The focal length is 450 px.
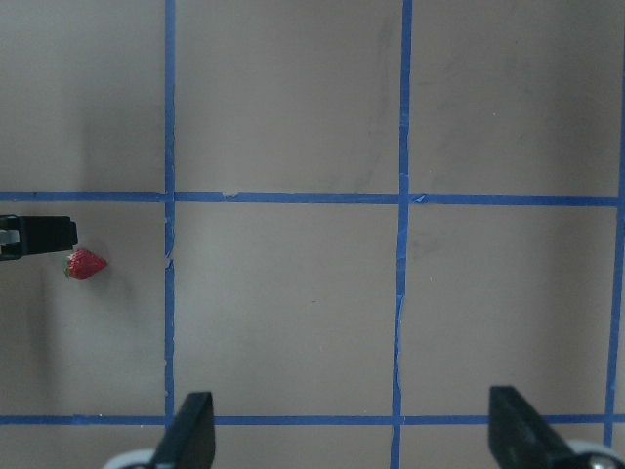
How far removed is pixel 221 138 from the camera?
0.468m

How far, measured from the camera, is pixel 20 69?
17.98 inches

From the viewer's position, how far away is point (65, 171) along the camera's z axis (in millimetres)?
464

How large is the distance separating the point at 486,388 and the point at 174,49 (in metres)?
0.486

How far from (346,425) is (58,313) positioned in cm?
32.7

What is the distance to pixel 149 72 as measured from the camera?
461mm

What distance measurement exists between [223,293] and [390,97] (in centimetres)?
26.9

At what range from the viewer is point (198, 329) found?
478 millimetres

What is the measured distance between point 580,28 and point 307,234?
1.177 feet

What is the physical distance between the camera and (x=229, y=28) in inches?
18.16

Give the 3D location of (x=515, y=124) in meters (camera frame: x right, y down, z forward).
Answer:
(0.212, -0.117, 0.476)

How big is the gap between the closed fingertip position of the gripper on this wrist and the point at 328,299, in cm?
32.1

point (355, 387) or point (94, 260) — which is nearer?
point (94, 260)

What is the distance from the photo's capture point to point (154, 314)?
0.476 meters

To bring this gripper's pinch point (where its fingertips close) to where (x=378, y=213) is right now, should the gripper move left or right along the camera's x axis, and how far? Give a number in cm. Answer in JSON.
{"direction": "right", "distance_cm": 5.6}

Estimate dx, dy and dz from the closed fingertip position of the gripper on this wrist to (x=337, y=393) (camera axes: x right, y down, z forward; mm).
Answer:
(13, 111, 327)

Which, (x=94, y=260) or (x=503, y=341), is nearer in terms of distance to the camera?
(x=94, y=260)

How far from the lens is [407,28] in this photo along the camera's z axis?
467mm

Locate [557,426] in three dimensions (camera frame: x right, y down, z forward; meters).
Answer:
(0.268, 0.210, 0.498)

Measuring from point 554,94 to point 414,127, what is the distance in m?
0.152

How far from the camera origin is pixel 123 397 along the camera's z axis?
1.575ft

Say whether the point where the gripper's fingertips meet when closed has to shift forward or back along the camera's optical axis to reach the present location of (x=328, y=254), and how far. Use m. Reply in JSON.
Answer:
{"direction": "forward", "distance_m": 0.318}

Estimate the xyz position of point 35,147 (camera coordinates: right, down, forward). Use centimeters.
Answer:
(-28.4, -9.1, 46.2)

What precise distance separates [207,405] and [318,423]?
384mm
